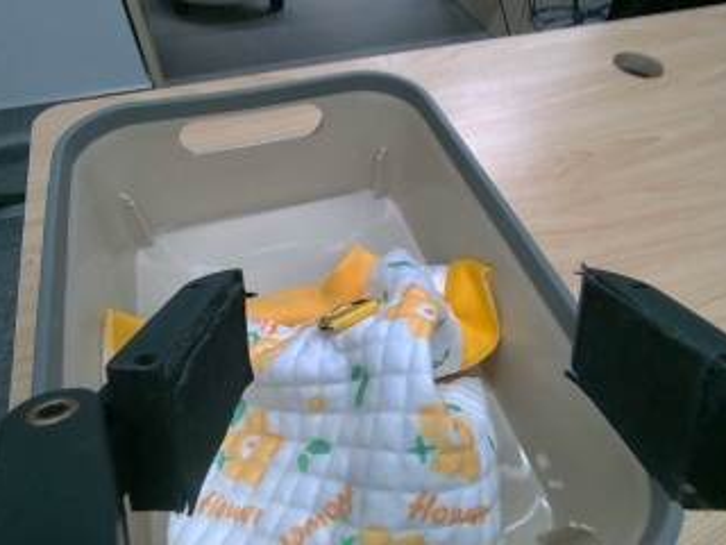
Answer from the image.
closer one (the spot at pixel (3, 244), the grey plastic bin at (513, 232)):
the grey plastic bin at (513, 232)
measured depth of the spot at pixel (516, 448):
0.240 meters
closer: the spot at pixel (556, 514) or the spot at pixel (37, 35):
the spot at pixel (556, 514)
the spot at pixel (704, 489) camera depth:
0.071 meters
farther from lens, the spot at pixel (7, 76) or the spot at pixel (457, 232):
the spot at pixel (7, 76)
